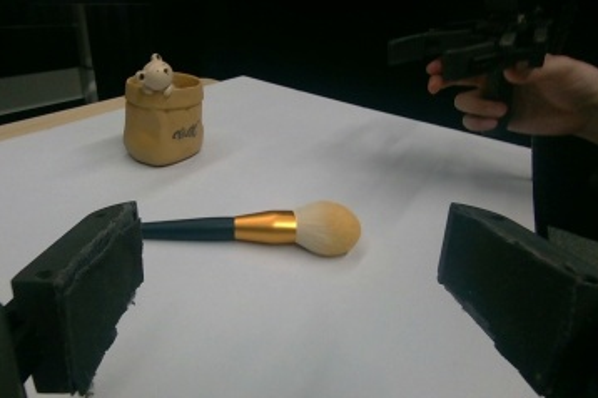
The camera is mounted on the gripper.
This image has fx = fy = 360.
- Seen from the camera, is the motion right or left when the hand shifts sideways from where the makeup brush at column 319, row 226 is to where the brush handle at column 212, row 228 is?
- left
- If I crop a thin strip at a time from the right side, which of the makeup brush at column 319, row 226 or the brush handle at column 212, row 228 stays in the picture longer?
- the brush handle
